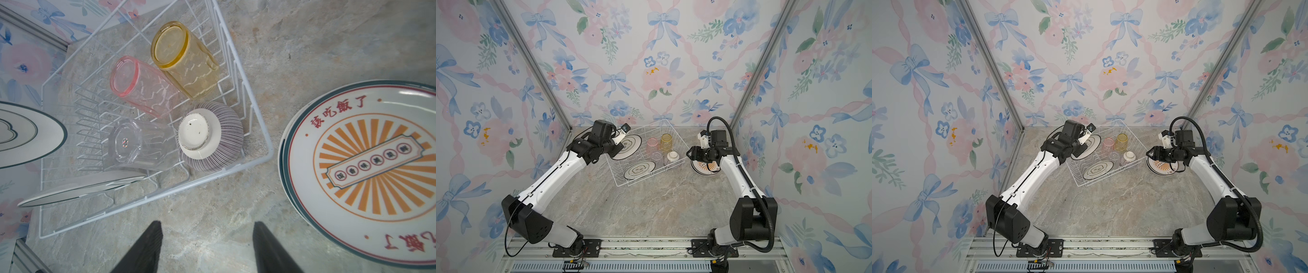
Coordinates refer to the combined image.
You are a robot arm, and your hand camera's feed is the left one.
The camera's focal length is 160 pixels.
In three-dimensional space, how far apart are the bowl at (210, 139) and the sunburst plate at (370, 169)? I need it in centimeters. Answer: 18.1 centimeters
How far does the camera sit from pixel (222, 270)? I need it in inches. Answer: 10.1 inches
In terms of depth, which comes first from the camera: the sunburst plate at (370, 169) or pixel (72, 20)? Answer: The sunburst plate at (370, 169)
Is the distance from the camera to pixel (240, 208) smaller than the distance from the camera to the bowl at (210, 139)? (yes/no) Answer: No
